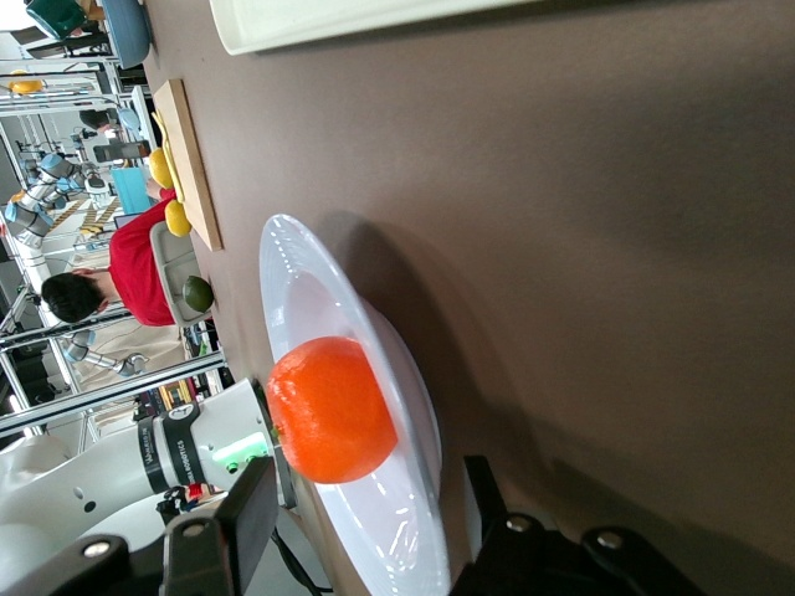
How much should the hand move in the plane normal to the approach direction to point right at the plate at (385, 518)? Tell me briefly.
You'd move 0.4 centimeters right and 7.2 centimeters down.

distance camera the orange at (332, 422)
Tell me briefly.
Close to 19.2 centimeters.

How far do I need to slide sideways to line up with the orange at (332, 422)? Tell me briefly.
1.6 centimeters left to line up with the orange at (332, 422).

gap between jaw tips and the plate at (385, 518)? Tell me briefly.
It measures 11.7 centimeters.

